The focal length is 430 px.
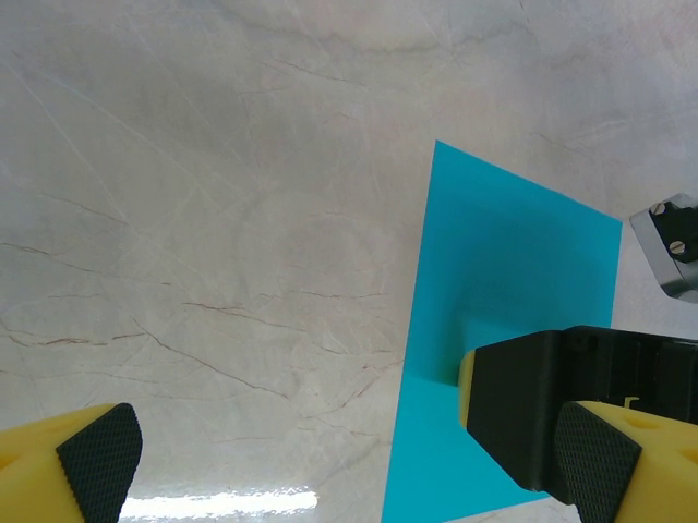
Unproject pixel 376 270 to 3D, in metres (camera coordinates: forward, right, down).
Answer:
(0.192, 0.015, 0.003)

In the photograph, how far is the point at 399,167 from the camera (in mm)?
197

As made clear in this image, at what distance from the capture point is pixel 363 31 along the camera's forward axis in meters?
0.185

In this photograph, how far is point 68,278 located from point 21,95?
5.4 cm

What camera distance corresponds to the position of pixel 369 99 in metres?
0.187

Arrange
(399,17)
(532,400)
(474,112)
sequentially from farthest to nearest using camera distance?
(474,112) → (399,17) → (532,400)

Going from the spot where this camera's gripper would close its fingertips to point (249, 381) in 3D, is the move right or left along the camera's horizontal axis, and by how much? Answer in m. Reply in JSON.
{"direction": "left", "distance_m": 0.036}

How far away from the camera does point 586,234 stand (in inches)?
11.19

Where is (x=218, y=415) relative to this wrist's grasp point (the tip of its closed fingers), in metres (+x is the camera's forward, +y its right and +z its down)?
(0.063, -0.046, 0.021)

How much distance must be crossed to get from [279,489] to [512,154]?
20.6 cm

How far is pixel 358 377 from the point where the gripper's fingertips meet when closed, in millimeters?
97

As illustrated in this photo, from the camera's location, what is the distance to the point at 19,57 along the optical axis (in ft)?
0.400

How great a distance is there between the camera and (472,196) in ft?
0.735

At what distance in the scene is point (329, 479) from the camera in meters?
0.182

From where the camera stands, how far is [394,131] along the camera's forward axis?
0.195 metres

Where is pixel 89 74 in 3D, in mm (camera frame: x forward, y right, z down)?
(131, -78, -58)

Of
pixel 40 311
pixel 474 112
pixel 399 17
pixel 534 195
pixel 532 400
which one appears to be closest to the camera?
pixel 40 311

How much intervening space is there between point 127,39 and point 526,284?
227 millimetres

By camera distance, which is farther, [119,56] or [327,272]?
[327,272]

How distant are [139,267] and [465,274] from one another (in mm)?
154

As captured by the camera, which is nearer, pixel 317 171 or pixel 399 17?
pixel 317 171

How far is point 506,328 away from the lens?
242 millimetres

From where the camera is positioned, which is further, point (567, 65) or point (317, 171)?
point (567, 65)

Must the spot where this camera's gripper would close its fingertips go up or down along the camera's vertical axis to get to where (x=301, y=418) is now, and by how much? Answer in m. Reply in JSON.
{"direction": "down", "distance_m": 0.028}

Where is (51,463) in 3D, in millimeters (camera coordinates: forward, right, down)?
(67, -46, 32)

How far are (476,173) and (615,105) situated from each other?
15.8 cm

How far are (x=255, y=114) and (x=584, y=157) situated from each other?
0.742 ft
